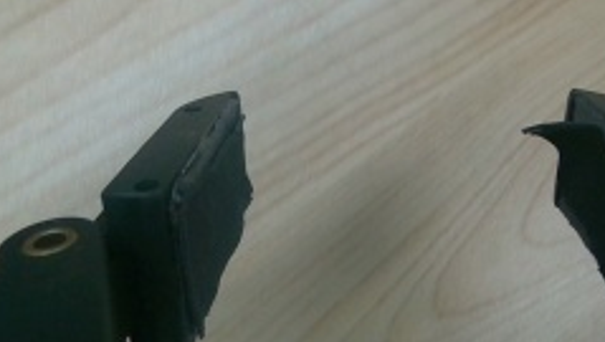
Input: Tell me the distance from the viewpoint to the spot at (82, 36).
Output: 15.6cm
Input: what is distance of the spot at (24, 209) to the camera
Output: 15.0cm
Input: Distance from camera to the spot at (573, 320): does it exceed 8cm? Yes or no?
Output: yes
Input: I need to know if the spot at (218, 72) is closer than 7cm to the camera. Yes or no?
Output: no
